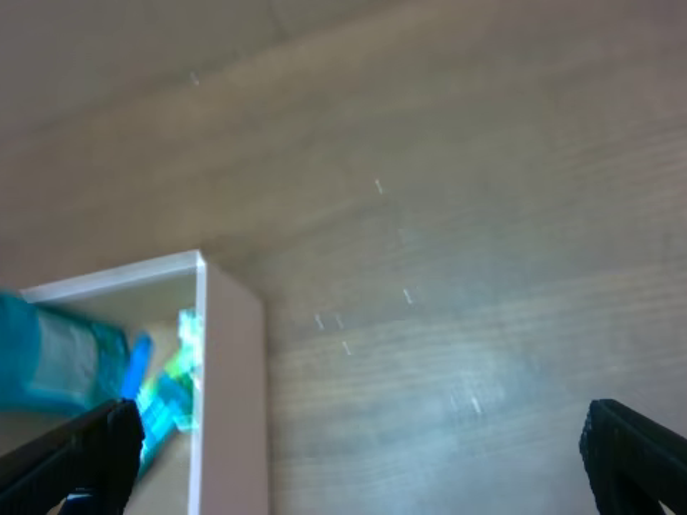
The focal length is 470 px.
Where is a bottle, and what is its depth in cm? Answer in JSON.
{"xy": [23, 356], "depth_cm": 31.2}
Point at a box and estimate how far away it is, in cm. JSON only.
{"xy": [205, 478], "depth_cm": 26.1}
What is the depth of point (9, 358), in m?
0.302
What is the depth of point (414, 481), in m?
0.321
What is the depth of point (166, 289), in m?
0.352
